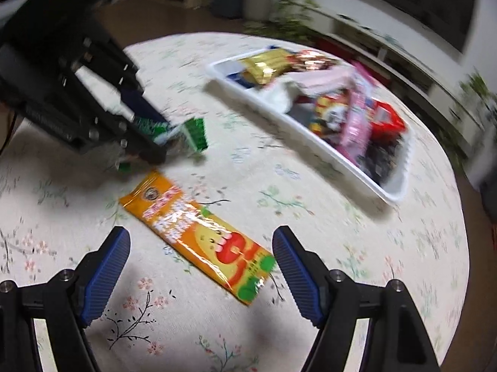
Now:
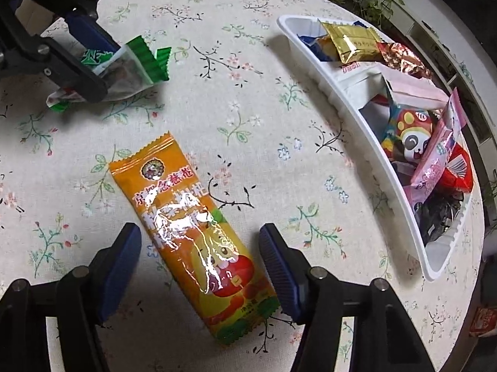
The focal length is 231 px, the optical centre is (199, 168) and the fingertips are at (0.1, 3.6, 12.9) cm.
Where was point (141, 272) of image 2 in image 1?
[164, 268]
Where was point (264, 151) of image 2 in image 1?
[224, 162]
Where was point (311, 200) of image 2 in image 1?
[270, 184]
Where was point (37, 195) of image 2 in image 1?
[65, 237]
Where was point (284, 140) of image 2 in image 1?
[236, 151]
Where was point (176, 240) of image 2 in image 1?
[182, 234]
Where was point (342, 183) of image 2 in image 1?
[290, 166]
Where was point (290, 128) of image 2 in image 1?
[238, 143]
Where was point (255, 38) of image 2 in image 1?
[194, 88]
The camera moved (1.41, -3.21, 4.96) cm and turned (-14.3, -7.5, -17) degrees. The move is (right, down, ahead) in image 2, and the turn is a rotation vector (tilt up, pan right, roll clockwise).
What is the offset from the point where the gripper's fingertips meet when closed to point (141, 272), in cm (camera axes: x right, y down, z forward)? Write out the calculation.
Match in image 1: (164, 268)
Lens distortion: large, but it mostly cancels out here
Without the rotation = (164, 268) rotated by (14.3, 7.5, 17) degrees = (178, 196)
Parallax in y = 196 − 272 = -76 px
Pixels from centre = 196 − 168 = 28 px
Depth = (focal length × move down − pixels from centre × move ahead) ÷ parallax = (231 × (-3.21) − 28 × 4.96) ÷ (-76) = (-741.51 − 138.88) ÷ (-76) = -880.39 ÷ (-76) = 11.6 cm
Right of the camera ≈ -3.2 cm
Down from the camera ≈ 5.7 cm
Offset = (right, down, depth) − fingertips = (-3.2, 5.7, 11.6) − (0.1, 3.6, 12.9) = (-3.3, 2.1, -1.3) cm
Is that point where the fingertips would close? maybe
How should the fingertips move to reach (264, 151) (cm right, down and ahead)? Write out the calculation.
Match in image 1: (224, 162)
Lens distortion: small
Without the rotation = (224, 162) rotated by (14.3, 7.5, 17) degrees = (266, 115)
Parallax in y = 115 − 151 = -36 px
Pixels from centre = 115 − 168 = -53 px
Depth = (focal length × move down − pixels from centre × move ahead) ÷ parallax = (231 × (-3.21) − (-53) × 4.96) ÷ (-36) = (-741.51 − (-262.88)) ÷ (-36) = -478.63 ÷ (-36) = 13.3 cm
Right of the camera ≈ 3.9 cm
Down from the camera ≈ -1.0 cm
Offset = (right, down, depth) − fingertips = (3.9, -1.0, 13.3) − (0.1, 3.6, 12.9) = (3.8, -4.6, 0.4) cm
Is that point where the fingertips would close? no
